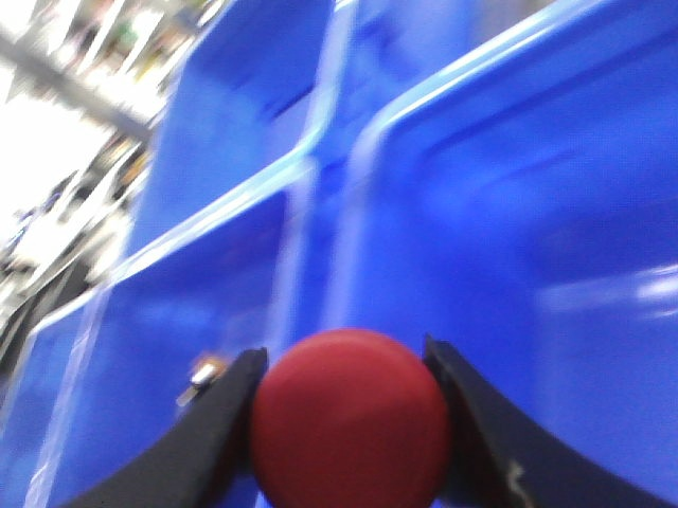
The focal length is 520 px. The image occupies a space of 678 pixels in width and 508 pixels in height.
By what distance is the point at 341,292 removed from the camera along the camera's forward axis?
0.803 ft

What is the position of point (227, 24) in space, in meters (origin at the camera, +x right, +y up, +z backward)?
(-0.143, 0.270, -0.647)

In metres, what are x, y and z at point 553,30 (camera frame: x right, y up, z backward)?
(0.080, 0.081, -0.199)

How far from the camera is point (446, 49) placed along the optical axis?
459 millimetres

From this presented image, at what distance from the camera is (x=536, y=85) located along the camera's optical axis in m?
0.22

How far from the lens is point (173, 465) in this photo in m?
0.07

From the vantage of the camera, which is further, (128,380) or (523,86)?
(128,380)

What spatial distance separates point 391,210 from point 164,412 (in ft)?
1.59

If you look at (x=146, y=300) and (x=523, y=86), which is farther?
(x=146, y=300)

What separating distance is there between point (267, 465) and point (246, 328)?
0.55m

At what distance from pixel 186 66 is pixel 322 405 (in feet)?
2.39

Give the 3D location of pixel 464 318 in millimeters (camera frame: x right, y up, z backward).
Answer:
(69, -43, -294)

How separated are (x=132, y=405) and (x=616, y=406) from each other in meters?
0.52

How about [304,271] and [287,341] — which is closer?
[287,341]

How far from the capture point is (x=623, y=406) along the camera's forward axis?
0.910 ft

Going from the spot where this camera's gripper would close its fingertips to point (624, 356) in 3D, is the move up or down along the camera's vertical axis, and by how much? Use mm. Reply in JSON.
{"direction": "down", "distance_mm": 30}

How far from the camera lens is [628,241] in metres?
0.30

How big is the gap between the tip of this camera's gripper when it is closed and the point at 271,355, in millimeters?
165

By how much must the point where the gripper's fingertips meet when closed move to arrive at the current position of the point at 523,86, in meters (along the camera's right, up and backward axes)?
(0.077, 0.100, -0.109)

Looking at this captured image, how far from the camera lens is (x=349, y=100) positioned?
1.183 ft

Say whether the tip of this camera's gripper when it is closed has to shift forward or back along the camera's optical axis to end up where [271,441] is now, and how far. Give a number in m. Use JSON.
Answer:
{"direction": "back", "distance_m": 0.028}

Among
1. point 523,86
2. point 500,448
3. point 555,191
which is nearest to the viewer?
point 500,448

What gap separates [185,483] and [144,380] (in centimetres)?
61.3

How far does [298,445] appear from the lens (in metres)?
0.09

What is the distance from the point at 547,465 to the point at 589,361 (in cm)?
25.9

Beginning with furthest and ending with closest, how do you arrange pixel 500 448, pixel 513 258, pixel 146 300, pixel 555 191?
1. pixel 146 300
2. pixel 513 258
3. pixel 555 191
4. pixel 500 448

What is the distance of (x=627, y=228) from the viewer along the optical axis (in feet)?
1.00
